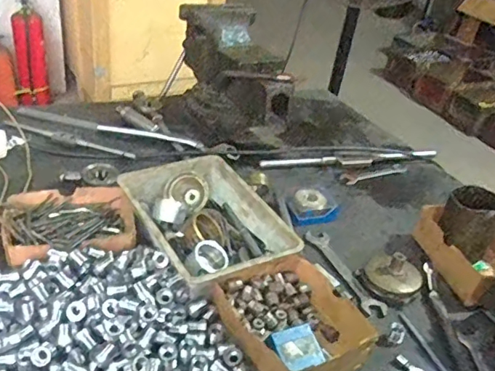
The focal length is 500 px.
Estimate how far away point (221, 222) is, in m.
0.688
